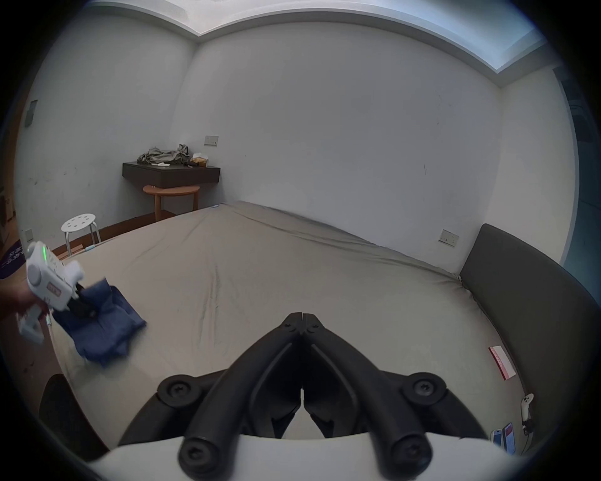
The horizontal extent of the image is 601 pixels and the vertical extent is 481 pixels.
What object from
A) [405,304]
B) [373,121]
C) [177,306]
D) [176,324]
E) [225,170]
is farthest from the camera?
[225,170]

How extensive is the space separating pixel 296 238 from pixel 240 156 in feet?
3.04

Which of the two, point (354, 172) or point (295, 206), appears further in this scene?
point (295, 206)

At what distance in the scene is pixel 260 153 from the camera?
129.8cm

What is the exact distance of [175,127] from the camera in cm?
144.2

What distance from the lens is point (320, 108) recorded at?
1058 millimetres

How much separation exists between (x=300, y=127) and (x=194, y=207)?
40.08 inches

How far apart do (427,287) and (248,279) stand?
0.94 m

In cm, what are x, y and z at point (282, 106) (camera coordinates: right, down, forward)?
(-13.8, -104.5, 112.1)

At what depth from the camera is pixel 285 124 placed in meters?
1.17

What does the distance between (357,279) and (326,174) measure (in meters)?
0.80

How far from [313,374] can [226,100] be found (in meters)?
1.89

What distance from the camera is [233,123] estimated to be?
1270 mm

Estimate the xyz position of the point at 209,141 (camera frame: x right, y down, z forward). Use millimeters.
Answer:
(-866, -953, 1386)

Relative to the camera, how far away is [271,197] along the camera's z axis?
1393 mm

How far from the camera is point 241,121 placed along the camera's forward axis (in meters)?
1.25

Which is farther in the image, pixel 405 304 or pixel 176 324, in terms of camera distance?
pixel 405 304

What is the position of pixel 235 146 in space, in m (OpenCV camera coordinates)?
(-0.553, -0.813, 1.337)

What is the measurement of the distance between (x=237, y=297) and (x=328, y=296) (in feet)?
1.01

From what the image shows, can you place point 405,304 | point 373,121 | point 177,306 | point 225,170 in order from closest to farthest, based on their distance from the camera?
1. point 177,306
2. point 405,304
3. point 373,121
4. point 225,170

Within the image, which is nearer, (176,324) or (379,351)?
(176,324)

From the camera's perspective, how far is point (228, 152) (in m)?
1.37

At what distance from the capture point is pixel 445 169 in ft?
3.05
